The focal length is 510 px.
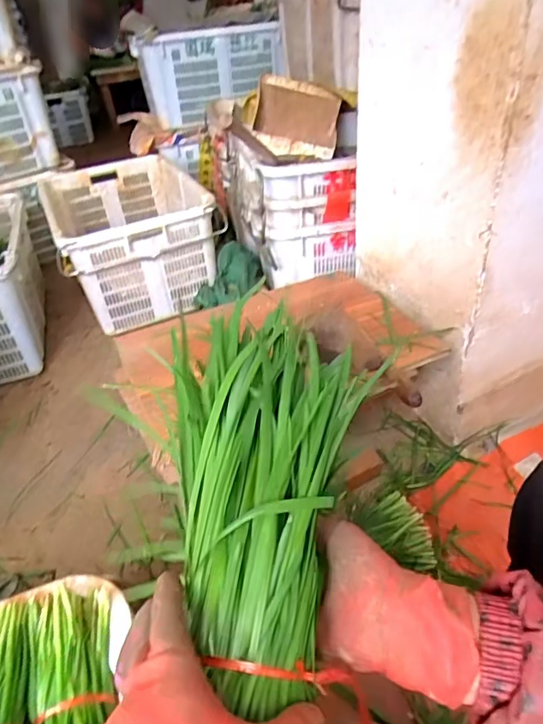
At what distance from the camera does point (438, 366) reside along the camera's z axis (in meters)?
1.05

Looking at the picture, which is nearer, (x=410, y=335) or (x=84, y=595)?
(x=84, y=595)

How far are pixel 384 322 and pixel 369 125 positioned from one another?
1.300ft

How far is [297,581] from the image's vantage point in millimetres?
303

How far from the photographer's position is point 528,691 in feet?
0.86

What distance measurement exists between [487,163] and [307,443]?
0.63 m

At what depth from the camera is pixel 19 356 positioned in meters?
1.36

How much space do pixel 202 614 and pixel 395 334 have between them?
29.35 inches

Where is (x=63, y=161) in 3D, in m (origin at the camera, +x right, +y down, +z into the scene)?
(-0.750, -0.725, 1.841)

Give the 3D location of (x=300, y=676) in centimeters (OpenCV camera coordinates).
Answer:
(1.6, 17.8, 28.8)

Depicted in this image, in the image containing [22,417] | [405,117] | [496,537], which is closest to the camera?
[496,537]

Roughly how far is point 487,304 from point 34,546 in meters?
0.97

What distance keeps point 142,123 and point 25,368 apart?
4.290ft

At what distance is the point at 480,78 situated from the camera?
0.73 m

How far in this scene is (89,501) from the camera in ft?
3.52

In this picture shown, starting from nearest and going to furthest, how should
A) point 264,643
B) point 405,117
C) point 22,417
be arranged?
1. point 264,643
2. point 405,117
3. point 22,417

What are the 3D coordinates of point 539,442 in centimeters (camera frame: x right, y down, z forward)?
(55.7, 16.8, 106.1)

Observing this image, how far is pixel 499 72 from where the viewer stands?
705 mm

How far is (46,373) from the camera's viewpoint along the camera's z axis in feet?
4.68

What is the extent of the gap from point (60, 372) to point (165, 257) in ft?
1.44

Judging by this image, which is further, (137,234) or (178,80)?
(178,80)

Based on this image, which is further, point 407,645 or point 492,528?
point 492,528

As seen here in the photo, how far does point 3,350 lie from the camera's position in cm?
133.9
